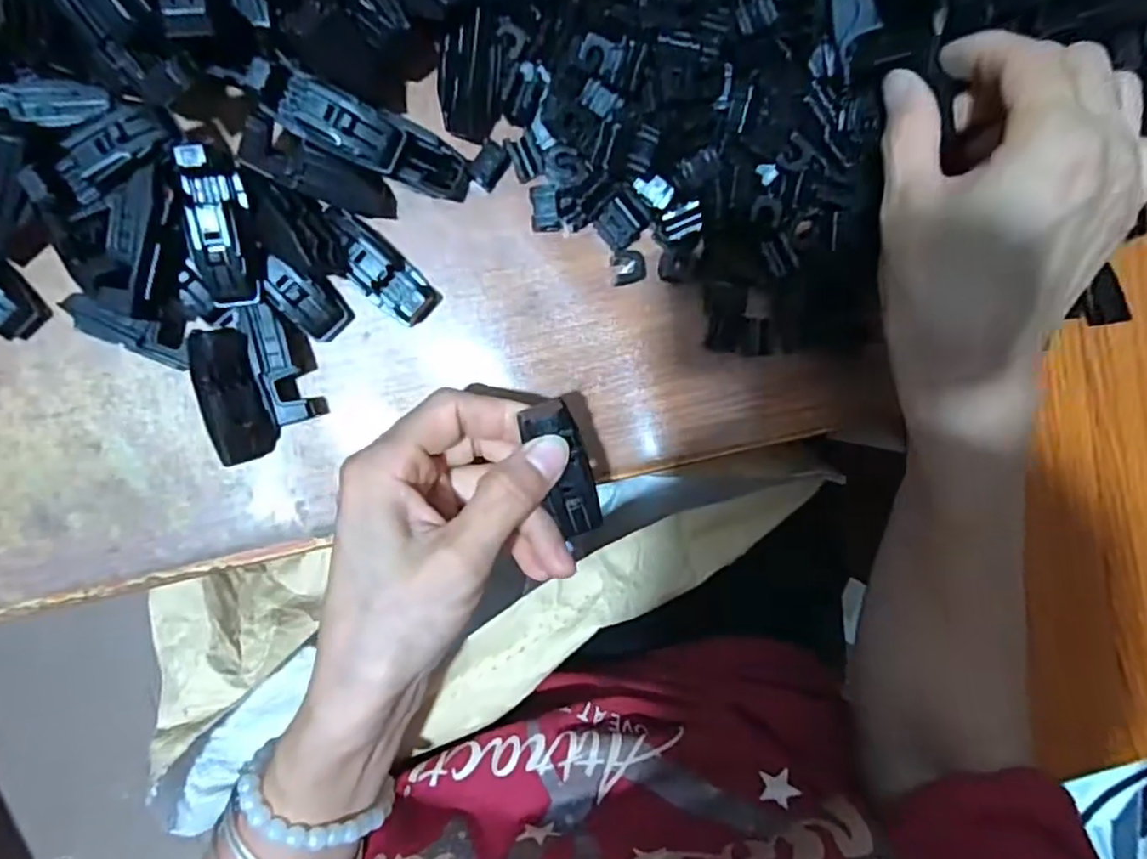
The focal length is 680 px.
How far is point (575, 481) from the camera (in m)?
0.242
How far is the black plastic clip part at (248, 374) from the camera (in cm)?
26.6
